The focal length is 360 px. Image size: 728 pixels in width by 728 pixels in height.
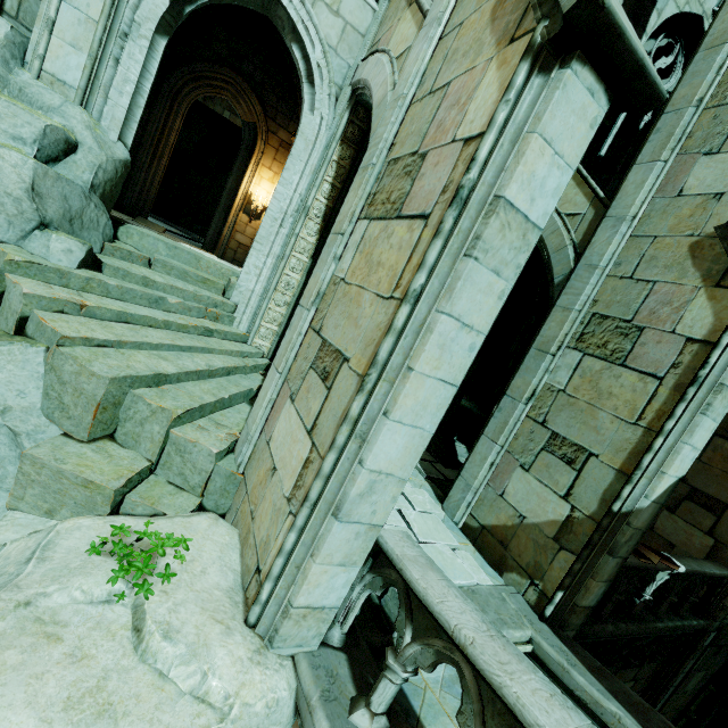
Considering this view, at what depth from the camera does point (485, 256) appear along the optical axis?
247 cm

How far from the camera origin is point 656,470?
15.3 ft

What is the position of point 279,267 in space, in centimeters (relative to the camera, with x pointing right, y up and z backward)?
(-170, 193, -732)

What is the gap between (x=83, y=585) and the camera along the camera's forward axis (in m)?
2.78

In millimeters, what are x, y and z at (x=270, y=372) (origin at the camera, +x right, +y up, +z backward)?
(-1241, -113, -4812)

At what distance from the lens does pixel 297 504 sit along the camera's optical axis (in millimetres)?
3107

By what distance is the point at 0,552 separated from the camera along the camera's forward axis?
10.5 feet

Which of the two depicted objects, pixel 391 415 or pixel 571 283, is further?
pixel 571 283

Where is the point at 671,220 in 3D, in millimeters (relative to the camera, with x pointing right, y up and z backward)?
(4557, 2131, -5391)

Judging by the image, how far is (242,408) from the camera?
19.6 feet

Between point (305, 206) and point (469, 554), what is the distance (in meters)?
6.88

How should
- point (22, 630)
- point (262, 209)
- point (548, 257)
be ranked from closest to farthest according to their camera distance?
point (22, 630), point (548, 257), point (262, 209)

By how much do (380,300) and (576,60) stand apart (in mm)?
1950

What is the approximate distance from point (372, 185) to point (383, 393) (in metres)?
2.58

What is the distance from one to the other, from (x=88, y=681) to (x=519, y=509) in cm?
560

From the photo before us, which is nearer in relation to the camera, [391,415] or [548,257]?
[391,415]

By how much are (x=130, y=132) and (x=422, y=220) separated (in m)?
6.11

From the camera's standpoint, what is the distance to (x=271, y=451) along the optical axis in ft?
13.3

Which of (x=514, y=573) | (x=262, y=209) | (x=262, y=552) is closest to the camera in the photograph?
(x=262, y=552)

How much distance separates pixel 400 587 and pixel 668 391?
437cm

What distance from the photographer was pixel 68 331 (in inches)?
171

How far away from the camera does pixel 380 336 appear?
2.86 meters

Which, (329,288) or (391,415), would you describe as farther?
(329,288)
